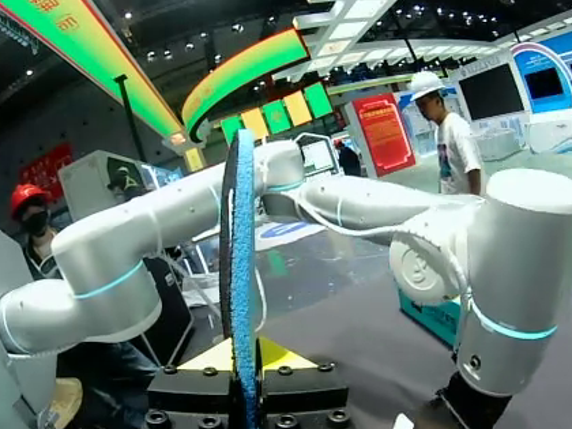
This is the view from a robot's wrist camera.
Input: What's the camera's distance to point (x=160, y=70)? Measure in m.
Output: About 6.69 m
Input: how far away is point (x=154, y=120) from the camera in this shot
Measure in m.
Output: About 6.92 m
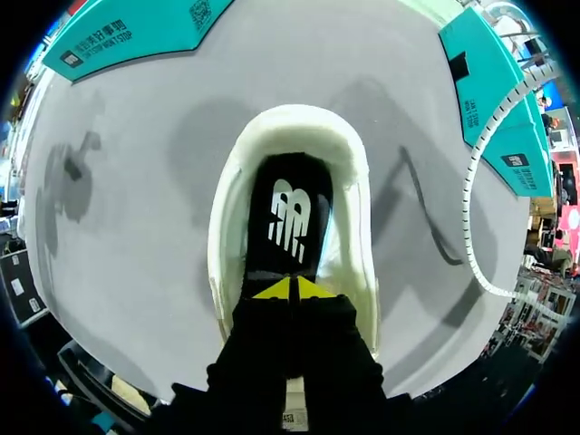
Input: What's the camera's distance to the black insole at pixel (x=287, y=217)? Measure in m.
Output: About 0.12 m
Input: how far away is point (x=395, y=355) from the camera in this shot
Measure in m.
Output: About 0.20 m
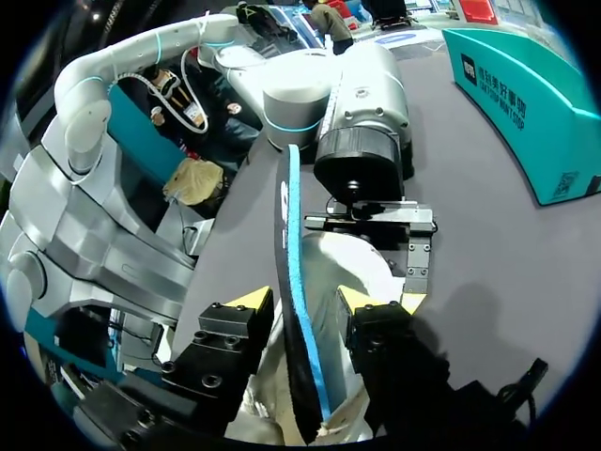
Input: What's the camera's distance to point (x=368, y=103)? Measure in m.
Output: About 0.18 m
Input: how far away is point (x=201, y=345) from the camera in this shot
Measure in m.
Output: About 0.06 m
